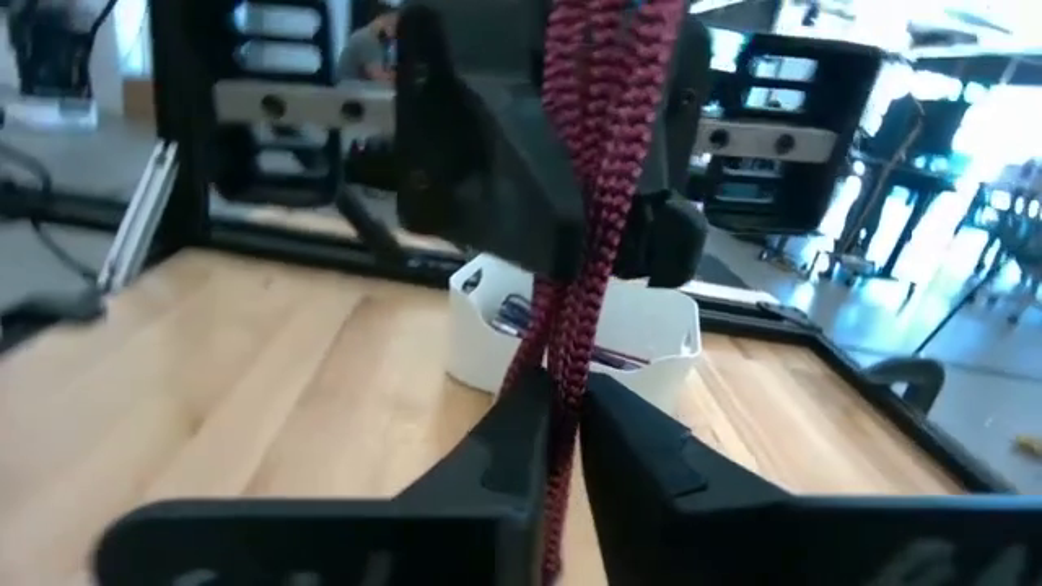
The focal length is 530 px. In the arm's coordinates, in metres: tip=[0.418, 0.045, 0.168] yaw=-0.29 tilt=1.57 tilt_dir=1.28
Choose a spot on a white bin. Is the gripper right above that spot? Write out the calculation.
White bin: pixel (648, 316)
Going straight down, the gripper lands: below the image
Error right in the image ≈ 0.135 m
Error up in the image ≈ 0.353 m
Image right, in the arm's axes = (cos(yaw), sin(yaw)) = (cos(-0.29), sin(-0.29)) = (0.958, -0.286)
Image up, in the arm's axes = (-sin(yaw), cos(yaw)) = (0.286, 0.958)
Move = error right × image right + error up × image up = 0.135 × (0.958, -0.286) + 0.353 × (0.286, 0.958) = (0.230, 0.300) m
Goal = tip + move = (0.418, 0.045) + (0.230, 0.300) = (0.648, 0.345) m
Distance to move = √(0.230² + 0.300²) = 0.378 m
Lined up (within 0.02 m)? 0.378 ≥ 0.02, so no
